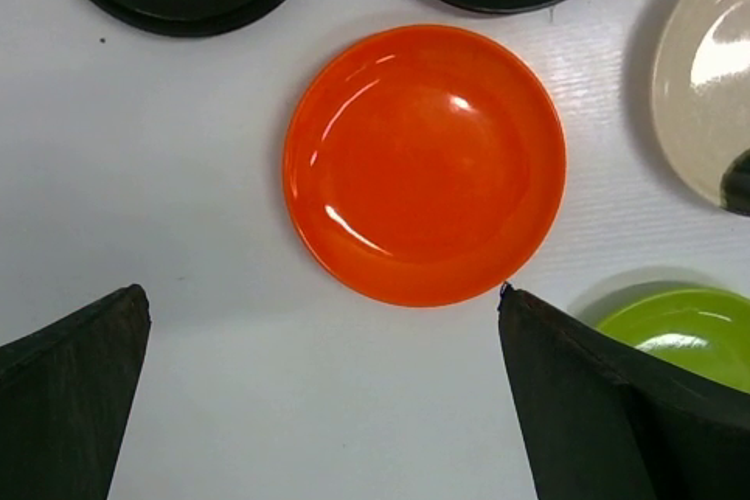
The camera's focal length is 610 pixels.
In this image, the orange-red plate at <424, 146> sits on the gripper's right.
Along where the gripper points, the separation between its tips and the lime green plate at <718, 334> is 96 mm.
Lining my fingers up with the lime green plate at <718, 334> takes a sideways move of 224 mm to the right.
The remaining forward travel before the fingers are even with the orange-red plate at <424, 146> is 167 mm.
